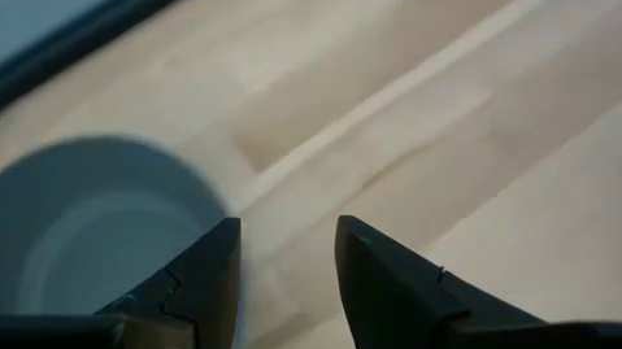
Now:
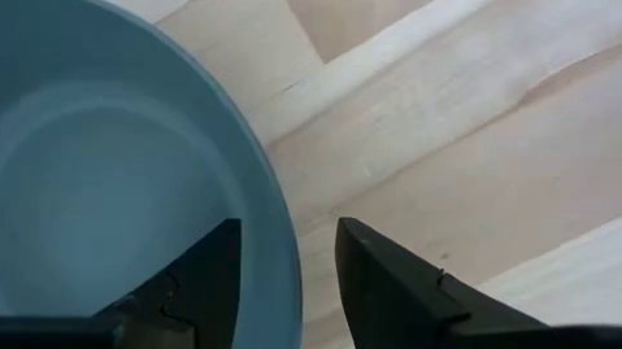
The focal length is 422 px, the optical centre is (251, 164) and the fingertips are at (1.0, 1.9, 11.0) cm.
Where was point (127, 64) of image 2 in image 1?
[146, 180]
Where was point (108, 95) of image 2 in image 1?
[130, 201]
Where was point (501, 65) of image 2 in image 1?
[352, 167]
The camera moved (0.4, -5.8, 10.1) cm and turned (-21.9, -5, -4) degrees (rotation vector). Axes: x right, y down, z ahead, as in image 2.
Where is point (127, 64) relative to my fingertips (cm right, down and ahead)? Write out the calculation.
Same point in image 1: (146, 180)
Lens distortion: small
Without the rotation = (146, 180) rotated by (21.9, 5, 4) degrees = (184, 7)
Parallax in x = 184 - 127 = 57 px
Pixels from centre = 184 - 251 = -67 px
Depth = (focal length * move right - pixels from centre * move ahead) / parallax = (422 * 0.4 - (-67) * 10.1) / 57 = (168.8 - (-676.7)) / 57 = 845.5 / 57 = 14.8 cm
Right of the camera = (x - centre x) * depth / focal length = (127 - 251) * 14.8 / 422 = -4.3 cm
Down from the camera = (y - centre y) * depth / focal length = (64 - 164) * 14.8 / 422 = -3.5 cm
From the fingertips = (right, down, depth) - fingertips = (-4.3, -3.5, 14.8) - (1.0, 1.9, 11.0) = (-5.3, -5.4, 3.8) cm
Between the fingers? no
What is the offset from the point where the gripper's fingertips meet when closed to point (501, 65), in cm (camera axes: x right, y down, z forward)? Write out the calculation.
Same point in image 1: (352, 167)
Lens distortion: small
Without the rotation = (352, 167) rotated by (21.9, 5, 4) degrees = (407, 5)
Parallax in x = 407 - 501 = -94 px
Pixels from centre = 407 - 251 = 156 px
Depth = (focal length * move right - pixels from centre * move ahead) / parallax = (422 * 0.4 - 156 * 10.1) / (-94) = (168.8 - 1575.6) / (-94) = -1406.8 / (-94) = 15.0 cm
Right of the camera = (x - centre x) * depth / focal length = (501 - 251) * 15.0 / 422 = 8.9 cm
Down from the camera = (y - centre y) * depth / focal length = (65 - 164) * 15.0 / 422 = -3.5 cm
From the fingertips = (right, down, depth) - fingertips = (8.9, -3.5, 15.0) - (1.0, 1.9, 11.0) = (7.9, -5.4, 4.0) cm
Between the fingers? no
